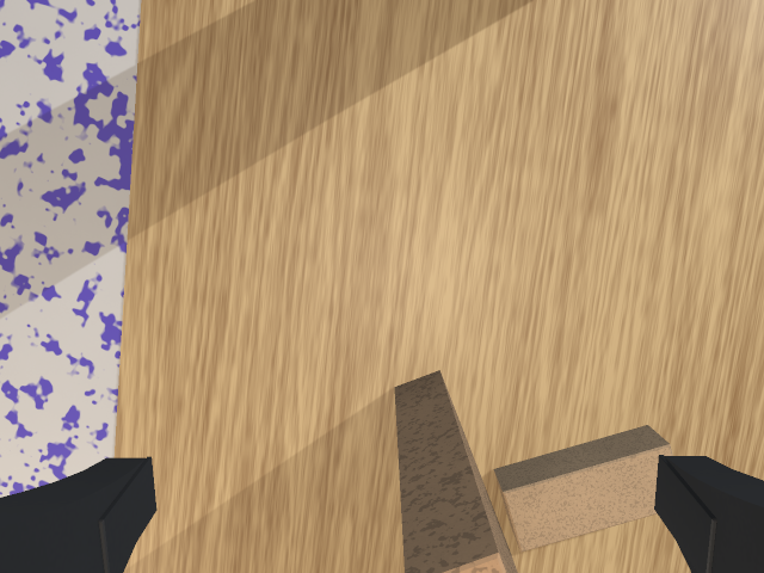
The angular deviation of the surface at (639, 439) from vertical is 0 degrees.
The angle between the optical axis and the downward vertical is 8 degrees.
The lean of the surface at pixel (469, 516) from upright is 0 degrees.
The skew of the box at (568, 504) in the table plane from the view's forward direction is 72 degrees.
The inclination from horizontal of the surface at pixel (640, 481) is 0 degrees.
